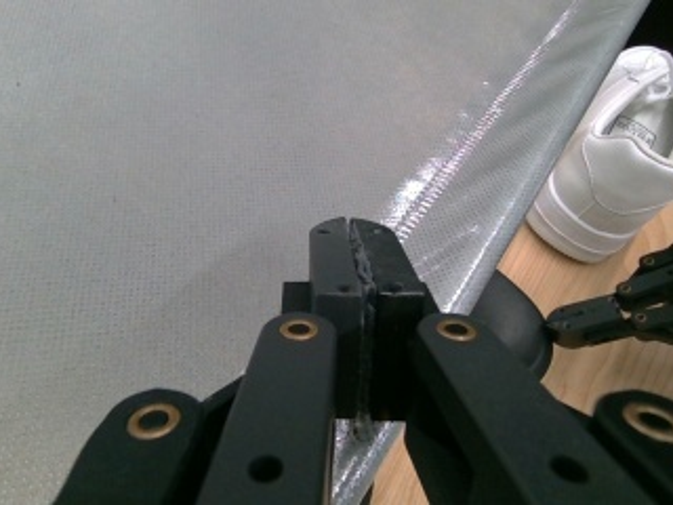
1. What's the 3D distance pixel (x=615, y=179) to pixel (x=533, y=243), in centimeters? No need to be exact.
Roughly 8 cm.
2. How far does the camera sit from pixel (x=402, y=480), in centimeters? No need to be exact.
Roughly 27 cm from the viewpoint.
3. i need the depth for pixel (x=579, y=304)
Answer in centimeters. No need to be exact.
Close to 29 cm.
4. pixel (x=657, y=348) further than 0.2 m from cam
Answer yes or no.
yes
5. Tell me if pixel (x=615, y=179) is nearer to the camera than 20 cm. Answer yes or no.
no
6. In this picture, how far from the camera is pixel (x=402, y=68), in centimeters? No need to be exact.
It's 20 cm away.
